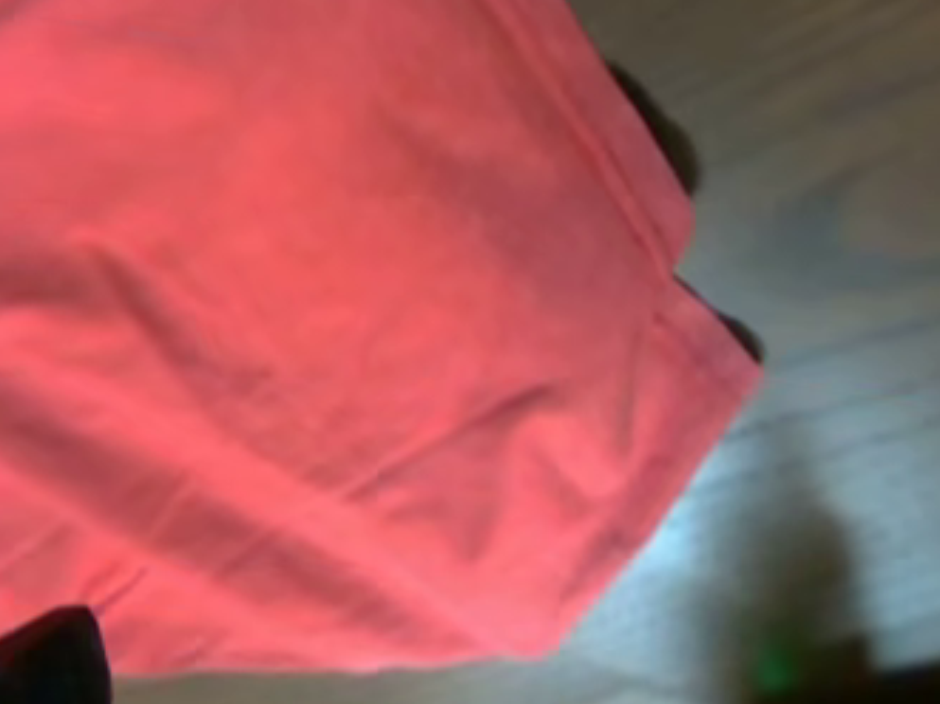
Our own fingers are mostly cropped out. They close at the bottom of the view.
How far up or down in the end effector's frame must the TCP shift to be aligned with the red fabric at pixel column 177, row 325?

2.2 in down

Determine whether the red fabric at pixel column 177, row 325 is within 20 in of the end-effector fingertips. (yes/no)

Yes

